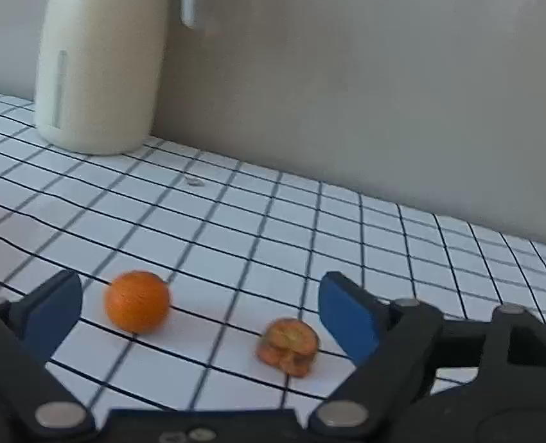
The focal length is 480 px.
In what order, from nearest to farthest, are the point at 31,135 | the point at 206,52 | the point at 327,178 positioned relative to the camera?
the point at 31,135 < the point at 206,52 < the point at 327,178

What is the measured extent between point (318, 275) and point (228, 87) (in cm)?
26.3

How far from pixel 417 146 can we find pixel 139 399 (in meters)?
0.424

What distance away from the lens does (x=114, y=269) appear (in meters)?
0.329

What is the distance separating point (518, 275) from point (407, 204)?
0.165 m

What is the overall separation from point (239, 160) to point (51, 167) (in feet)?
0.745

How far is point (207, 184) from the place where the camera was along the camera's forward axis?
1.586 ft

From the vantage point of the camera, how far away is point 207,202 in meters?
0.450

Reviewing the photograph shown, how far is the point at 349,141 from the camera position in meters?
0.548

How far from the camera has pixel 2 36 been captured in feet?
1.780

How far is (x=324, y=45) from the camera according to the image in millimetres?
504

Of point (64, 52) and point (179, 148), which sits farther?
point (179, 148)

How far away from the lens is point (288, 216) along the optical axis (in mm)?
466

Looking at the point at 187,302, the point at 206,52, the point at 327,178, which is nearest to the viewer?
the point at 187,302

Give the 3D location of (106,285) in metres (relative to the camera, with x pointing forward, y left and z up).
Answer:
(0.311, 0.112, -0.045)

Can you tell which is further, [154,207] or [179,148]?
[179,148]

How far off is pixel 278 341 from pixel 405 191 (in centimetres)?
34.0

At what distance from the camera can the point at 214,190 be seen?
475 millimetres

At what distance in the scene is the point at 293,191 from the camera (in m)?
0.521

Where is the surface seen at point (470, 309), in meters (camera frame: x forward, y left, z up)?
(0.395, -0.176, -0.080)

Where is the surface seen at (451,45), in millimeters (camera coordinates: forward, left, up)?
(485, -205, 188)

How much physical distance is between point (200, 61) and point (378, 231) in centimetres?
27.6

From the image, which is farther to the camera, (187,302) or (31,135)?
(31,135)
